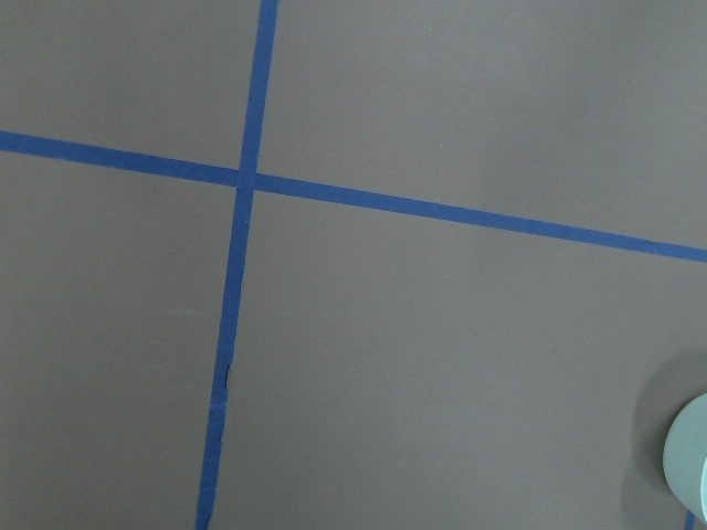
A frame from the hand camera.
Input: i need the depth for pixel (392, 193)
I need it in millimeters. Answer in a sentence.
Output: In camera coordinates, pixel (392, 193) has a depth of 327 mm.
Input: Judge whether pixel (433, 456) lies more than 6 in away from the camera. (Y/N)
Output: Y.
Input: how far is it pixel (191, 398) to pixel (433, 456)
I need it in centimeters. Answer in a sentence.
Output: The distance of pixel (191, 398) from pixel (433, 456) is about 16.8 cm.
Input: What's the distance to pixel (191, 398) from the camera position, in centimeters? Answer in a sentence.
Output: The distance between the lens and pixel (191, 398) is 30.5 cm.
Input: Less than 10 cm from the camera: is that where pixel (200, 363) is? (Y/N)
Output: N.
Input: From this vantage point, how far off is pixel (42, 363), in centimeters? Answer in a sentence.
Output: Along the camera's viewing axis, pixel (42, 363) is 28.0 cm out.
